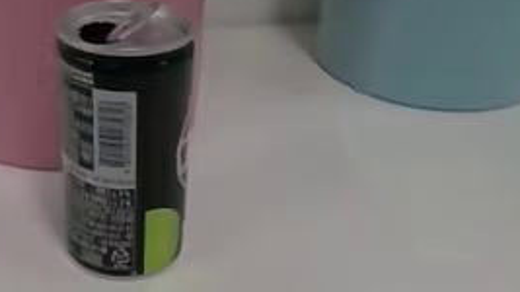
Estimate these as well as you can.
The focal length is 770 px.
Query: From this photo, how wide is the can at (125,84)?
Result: From the image, the width of the can at (125,84) is estimated at 1.8 inches.
